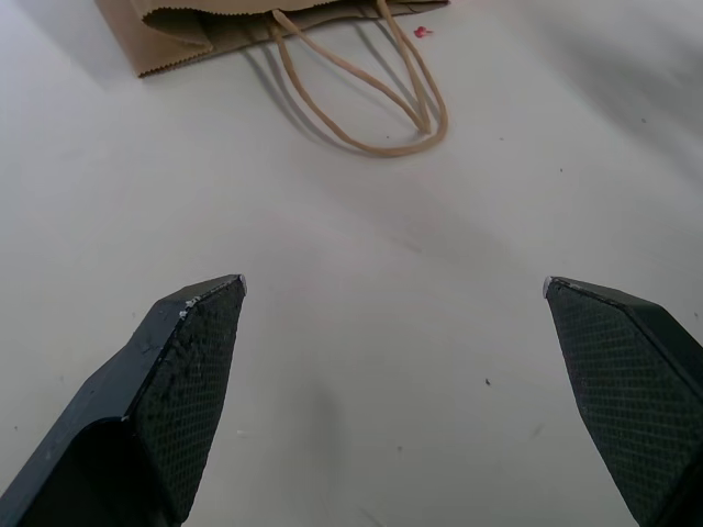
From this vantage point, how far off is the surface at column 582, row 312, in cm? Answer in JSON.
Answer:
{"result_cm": 8.7}
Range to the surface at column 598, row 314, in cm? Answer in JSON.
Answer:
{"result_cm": 8.1}
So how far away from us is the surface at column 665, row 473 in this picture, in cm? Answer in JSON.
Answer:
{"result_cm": 6.3}
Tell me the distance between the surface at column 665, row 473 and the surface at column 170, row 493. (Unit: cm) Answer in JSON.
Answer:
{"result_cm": 7.3}
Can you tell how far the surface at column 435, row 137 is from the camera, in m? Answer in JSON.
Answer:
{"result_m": 0.227}
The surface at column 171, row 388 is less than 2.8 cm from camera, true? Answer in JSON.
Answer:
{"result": false}
